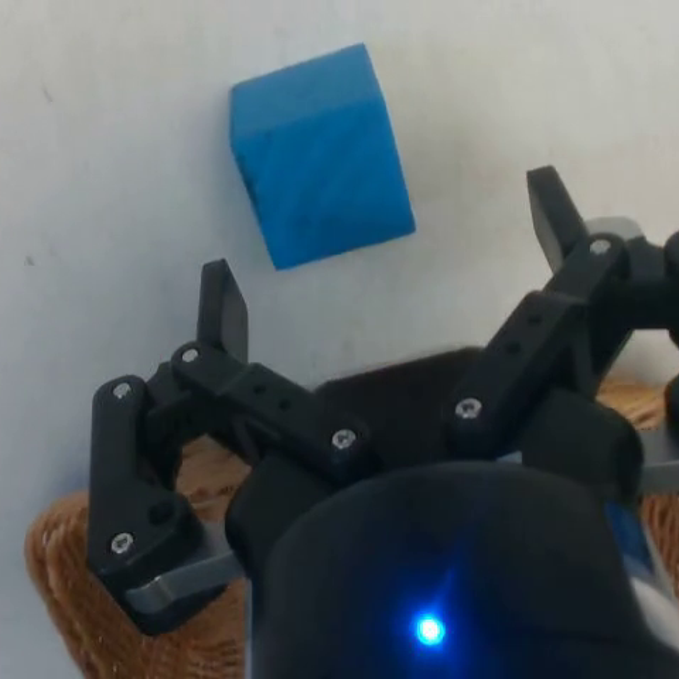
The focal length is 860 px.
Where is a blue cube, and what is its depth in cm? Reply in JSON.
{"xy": [323, 154], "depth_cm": 26.1}
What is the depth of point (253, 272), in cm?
34.6
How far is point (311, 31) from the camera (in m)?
0.29
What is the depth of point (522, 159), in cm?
31.9
